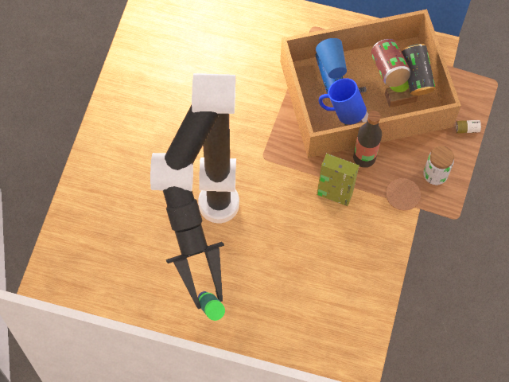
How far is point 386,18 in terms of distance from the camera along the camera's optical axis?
117.35 inches

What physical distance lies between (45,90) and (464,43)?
151.0 centimetres

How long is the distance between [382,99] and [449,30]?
49.9 centimetres

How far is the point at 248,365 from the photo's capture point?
2531mm

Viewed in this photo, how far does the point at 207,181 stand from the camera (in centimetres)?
268.2

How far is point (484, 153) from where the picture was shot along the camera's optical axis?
3872mm

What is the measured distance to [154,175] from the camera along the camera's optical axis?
2.371 m

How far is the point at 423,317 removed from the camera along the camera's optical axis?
362.9 cm

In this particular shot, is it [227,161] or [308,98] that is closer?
[227,161]

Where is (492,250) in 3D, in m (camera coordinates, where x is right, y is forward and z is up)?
(0.792, 3.727, -0.197)

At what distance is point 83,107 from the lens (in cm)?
392.3

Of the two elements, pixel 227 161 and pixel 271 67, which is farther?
pixel 271 67

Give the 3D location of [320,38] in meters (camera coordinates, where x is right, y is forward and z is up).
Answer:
(0.177, 2.981, 0.405)

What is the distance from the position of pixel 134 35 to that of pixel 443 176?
3.049ft

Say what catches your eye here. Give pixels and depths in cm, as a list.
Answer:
- can [419, 69]: 289.1 cm
- jar [438, 165]: 281.7 cm

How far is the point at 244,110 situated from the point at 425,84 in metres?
0.485

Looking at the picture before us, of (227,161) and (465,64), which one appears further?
(465,64)

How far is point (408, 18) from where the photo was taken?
2995mm
